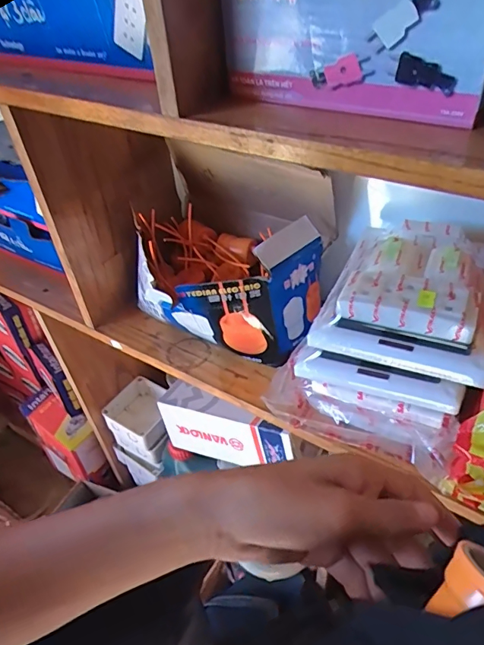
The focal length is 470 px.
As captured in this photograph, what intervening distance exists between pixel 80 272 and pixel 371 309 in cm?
40.0

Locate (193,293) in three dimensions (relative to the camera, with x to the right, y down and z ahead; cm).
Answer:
(-5.1, -3.1, 49.5)

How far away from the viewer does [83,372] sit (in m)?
0.82

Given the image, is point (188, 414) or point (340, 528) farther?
point (188, 414)

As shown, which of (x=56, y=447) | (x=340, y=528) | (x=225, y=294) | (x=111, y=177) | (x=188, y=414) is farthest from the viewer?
(x=56, y=447)

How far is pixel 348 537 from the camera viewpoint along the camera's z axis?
11.58 inches

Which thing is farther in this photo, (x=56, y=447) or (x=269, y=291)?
(x=56, y=447)

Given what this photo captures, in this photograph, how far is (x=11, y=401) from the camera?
1.22 metres

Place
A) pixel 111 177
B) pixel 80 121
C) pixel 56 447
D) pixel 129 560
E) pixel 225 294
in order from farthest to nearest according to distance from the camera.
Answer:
pixel 56 447, pixel 111 177, pixel 225 294, pixel 80 121, pixel 129 560

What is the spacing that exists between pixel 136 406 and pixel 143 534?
2.223 ft

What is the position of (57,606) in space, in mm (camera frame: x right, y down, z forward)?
(-116, 178, 291)

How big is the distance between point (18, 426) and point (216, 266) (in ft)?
2.99

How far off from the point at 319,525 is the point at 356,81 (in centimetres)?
27.6

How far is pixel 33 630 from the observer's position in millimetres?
297

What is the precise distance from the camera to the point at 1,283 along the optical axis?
742mm

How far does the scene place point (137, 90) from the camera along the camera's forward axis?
1.536 feet

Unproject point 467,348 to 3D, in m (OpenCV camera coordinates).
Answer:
(0.166, 0.019, 0.341)

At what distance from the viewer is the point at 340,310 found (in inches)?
14.58

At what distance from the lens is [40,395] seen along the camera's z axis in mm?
983

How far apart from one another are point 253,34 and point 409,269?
0.21 metres

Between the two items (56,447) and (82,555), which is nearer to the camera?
(82,555)

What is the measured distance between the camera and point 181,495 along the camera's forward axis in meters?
0.28

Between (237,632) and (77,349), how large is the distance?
50.5cm
